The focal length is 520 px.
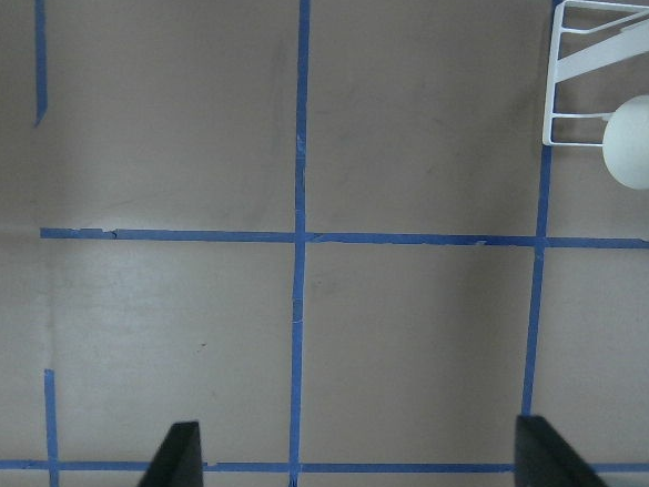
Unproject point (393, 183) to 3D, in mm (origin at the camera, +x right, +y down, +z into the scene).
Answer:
(66, -58, 500)

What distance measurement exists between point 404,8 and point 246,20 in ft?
0.481

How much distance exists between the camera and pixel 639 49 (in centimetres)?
36.5

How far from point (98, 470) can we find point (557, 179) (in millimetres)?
546

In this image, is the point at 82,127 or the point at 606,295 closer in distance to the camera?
the point at 82,127

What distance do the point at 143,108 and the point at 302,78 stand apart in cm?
15.1

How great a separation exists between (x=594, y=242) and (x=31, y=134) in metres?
0.553

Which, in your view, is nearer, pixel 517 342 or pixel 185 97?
pixel 185 97

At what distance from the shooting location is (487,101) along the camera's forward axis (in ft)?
1.622

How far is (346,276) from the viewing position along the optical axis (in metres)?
0.509

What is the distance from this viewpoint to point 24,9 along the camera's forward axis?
1.530ft

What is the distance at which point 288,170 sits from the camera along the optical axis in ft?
1.622

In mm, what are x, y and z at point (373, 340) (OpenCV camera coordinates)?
(49, 97, 518)

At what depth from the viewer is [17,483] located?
52.0 centimetres

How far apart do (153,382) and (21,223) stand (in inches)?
7.86

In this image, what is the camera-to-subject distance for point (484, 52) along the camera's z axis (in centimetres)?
48.9

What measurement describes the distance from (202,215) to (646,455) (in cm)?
52.4

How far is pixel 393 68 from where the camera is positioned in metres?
0.487

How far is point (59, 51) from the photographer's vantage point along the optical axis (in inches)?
18.59

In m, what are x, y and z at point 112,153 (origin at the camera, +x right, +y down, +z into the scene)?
(-0.201, -0.085, 0.485)
